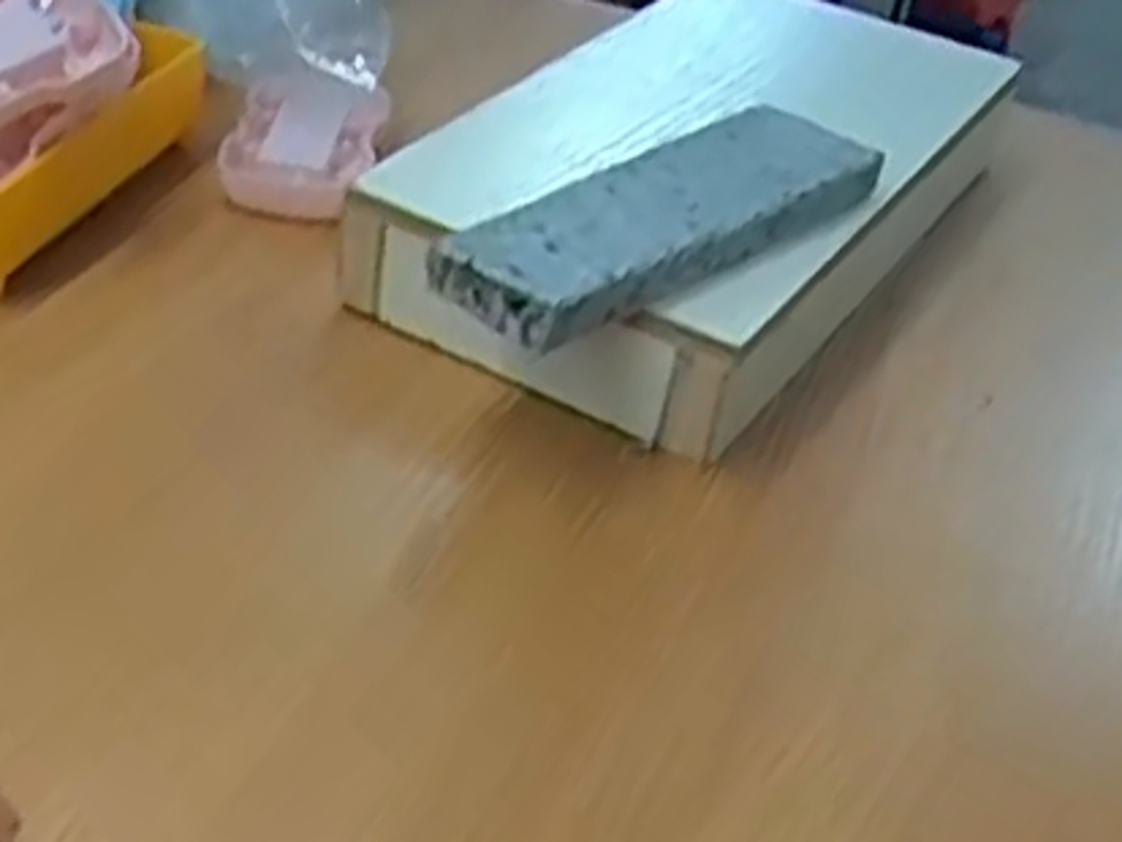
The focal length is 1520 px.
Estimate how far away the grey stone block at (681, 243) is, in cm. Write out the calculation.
Edges: (464, 306), (857, 141)
Actual size: about 12.4 cm
Size in pixels = sqrt((857 - 464)^2 + (306 - 141)^2) = 426 px
Distance from the camera = focal length * actual size / size in pixels = 1520 * 12.4 / 426 = 44.2 cm
